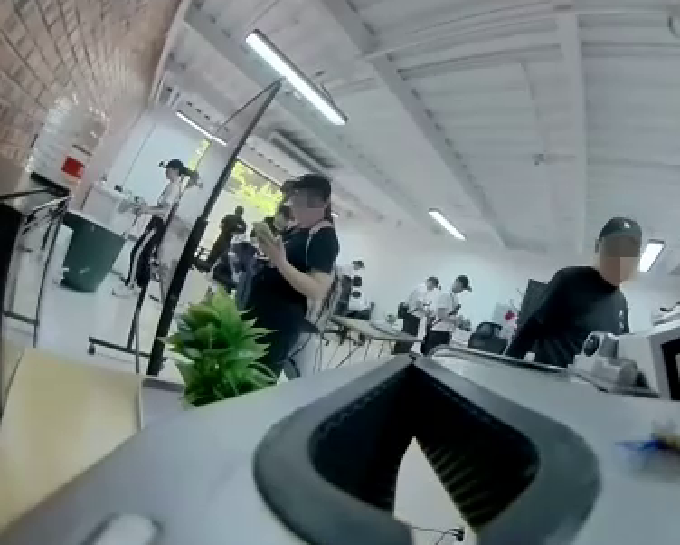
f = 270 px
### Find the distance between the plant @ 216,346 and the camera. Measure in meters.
0.454 meters from the camera.

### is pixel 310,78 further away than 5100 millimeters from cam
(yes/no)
No

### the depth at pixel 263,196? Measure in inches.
The depth is 216.9 inches.

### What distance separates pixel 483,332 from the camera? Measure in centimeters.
Roughly 268.9 centimeters.

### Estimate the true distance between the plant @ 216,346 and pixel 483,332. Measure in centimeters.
Around 286.9 centimeters.

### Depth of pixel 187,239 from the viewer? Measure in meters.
Around 0.876 meters.

